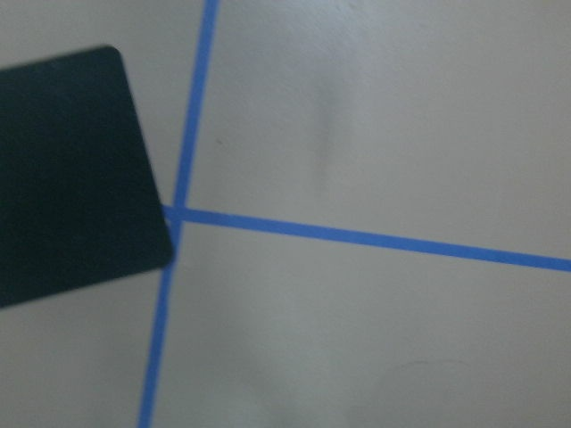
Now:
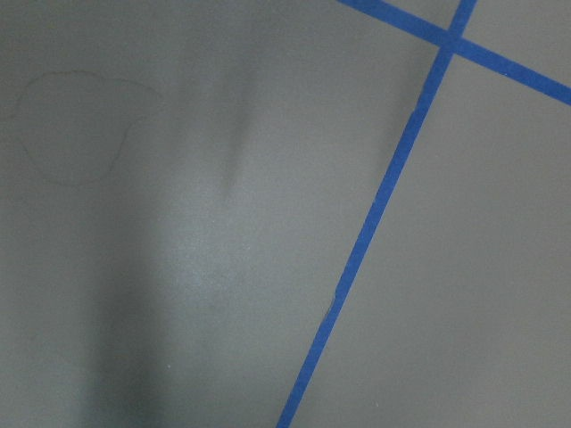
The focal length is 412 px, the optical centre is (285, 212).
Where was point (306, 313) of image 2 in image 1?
out of view
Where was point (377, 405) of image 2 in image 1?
out of view
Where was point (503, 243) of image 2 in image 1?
out of view
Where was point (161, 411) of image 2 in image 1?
out of view
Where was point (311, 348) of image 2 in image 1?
out of view
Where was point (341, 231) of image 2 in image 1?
out of view
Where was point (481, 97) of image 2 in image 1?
out of view
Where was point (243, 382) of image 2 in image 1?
out of view
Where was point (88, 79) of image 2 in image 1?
[422, 368]
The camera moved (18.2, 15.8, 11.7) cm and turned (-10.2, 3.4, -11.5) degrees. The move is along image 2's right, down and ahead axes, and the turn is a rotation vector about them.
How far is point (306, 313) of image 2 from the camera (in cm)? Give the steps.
In image 1: out of view, so can't triangulate
Estimated depth ≈ 29.7 cm
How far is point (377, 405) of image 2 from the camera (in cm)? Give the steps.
In image 1: out of view, so can't triangulate
Estimated depth ≈ 32.9 cm
